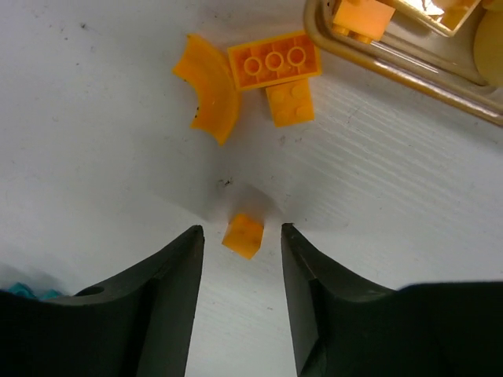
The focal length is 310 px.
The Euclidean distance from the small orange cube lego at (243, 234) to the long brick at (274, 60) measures 0.079 m.
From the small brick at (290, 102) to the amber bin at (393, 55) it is 0.041 m.
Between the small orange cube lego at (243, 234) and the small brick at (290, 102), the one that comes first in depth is the small brick.
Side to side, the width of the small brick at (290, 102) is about 0.016 m.
